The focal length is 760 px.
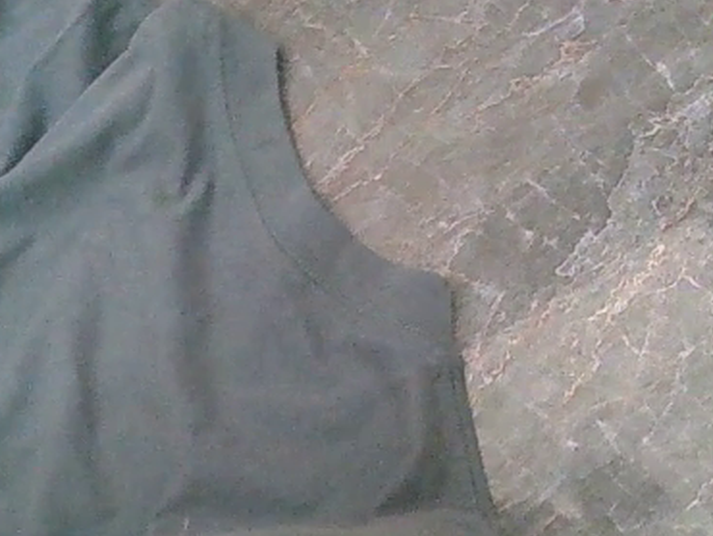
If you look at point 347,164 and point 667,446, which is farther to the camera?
point 347,164

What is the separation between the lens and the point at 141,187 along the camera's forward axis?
1.171ft

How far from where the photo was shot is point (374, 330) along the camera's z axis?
29.9 cm

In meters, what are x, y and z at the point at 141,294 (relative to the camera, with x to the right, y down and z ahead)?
(-0.098, 0.012, 0.340)

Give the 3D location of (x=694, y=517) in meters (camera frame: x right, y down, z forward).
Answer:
(0.111, 0.082, 0.246)

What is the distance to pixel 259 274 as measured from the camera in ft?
1.061

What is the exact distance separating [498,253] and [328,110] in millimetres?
101

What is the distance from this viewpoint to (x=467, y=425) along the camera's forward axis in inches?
10.93

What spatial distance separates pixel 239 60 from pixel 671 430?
0.241m

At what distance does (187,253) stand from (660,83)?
0.205 meters

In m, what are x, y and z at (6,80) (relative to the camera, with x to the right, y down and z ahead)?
(-0.190, -0.102, 0.406)

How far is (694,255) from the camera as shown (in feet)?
0.887

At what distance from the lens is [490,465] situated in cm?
27.1

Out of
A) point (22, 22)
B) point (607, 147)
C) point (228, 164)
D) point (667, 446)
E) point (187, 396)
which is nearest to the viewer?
point (667, 446)

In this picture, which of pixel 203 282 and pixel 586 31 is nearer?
pixel 586 31

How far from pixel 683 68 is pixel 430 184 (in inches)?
4.01

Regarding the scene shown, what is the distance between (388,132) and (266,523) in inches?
6.62

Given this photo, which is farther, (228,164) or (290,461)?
(228,164)

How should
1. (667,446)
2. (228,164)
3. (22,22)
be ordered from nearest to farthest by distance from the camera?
(667,446) < (228,164) < (22,22)

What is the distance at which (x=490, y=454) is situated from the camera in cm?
27.2

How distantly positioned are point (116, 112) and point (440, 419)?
21.3 centimetres

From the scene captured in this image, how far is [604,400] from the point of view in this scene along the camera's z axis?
0.871 ft

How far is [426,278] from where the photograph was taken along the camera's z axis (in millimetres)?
297
